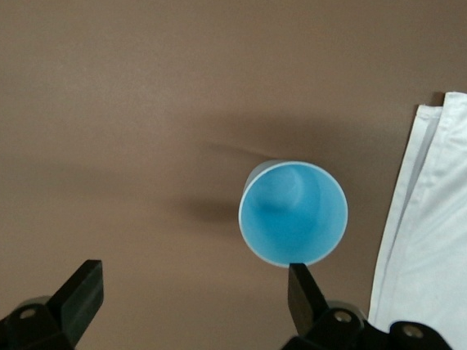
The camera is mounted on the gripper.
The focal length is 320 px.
1. The blue cup @ (294, 207): how do the jaws need to move on all three axes to get there in mm?
right by 85, then up by 2, then forward by 141
